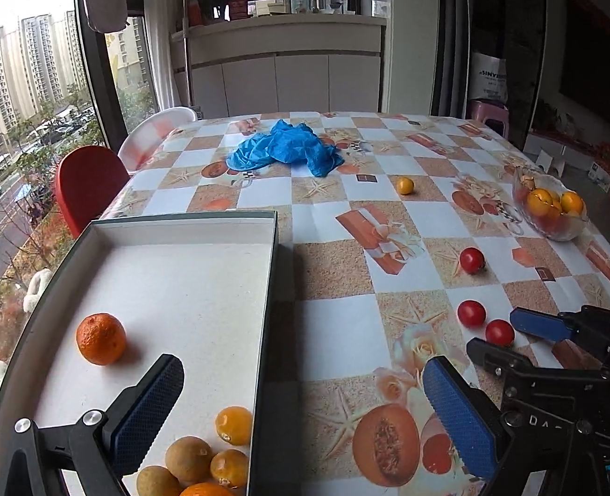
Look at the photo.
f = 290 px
The extra depth of the spot at pixel (x=428, y=108) over the spot at pixel (x=503, y=234) is 1112 millimetres.
The spot at pixel (x=316, y=154) appears at a camera distance of 362 millimetres.
The distance from the camera to the spot at pixel (x=229, y=456) is 115 millimetres.
Of the spot at pixel (x=263, y=421) and the spot at pixel (x=379, y=233), the camera is farther from the spot at pixel (x=379, y=233).
